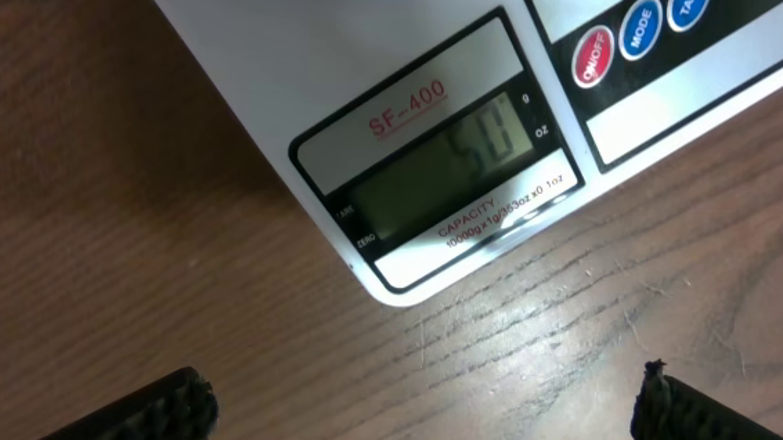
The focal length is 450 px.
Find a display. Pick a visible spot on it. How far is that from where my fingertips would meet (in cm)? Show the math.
Where the fingertips would meet: pixel (422, 401), depth ~ 9.5 cm
Display: pixel (454, 163), depth ~ 12.8 cm
Forward = object depth - fingertip depth = 12.8 - 9.5 = 3.3 cm
Right of the fingertips ~ 0.9 cm
Down from the fingertips ~ -5.6 cm
Straight-line distance = sqrt(forward**2 + right**2 + down**2) = sqrt(3.3**2 + 0.9**2 + (-5.6)**2) = 6.6 cm
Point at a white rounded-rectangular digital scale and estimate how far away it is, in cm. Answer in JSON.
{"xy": [450, 112], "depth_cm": 12.3}
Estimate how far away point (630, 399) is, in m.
0.176
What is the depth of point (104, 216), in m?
0.146
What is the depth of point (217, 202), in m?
0.146
